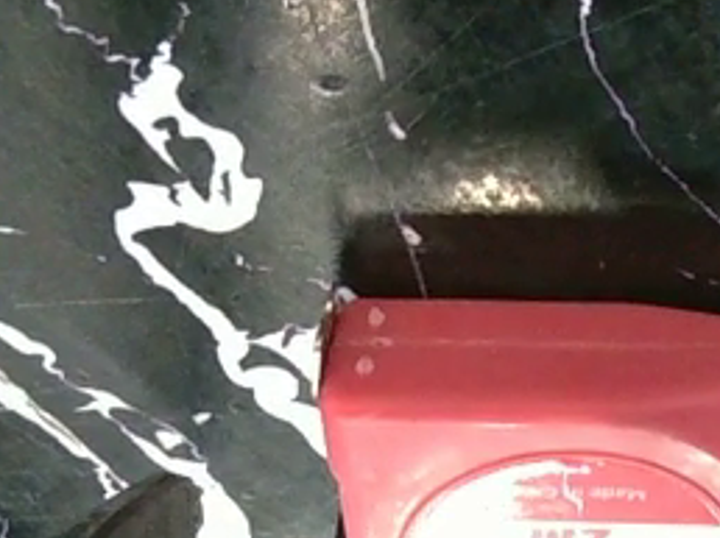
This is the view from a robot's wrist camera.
How far from the camera would you say pixel [587, 207] is?
127mm

Need depth of the red tape measure at pixel [567, 439] from the camera.
119mm

Along the viewing direction, how far away is pixel [422, 327]?
126mm

What's the depth of pixel [297, 202] in this frame?
131mm

What's the as-the-crow-flies distance from the red tape measure at pixel [567, 439] to pixel [587, 207]?
27mm

Find the depth of pixel [651, 154].
121mm

is pixel [562, 531] closer than 75mm to the camera
no

I'd like the distance from the camera to pixel [433, 492].
125mm

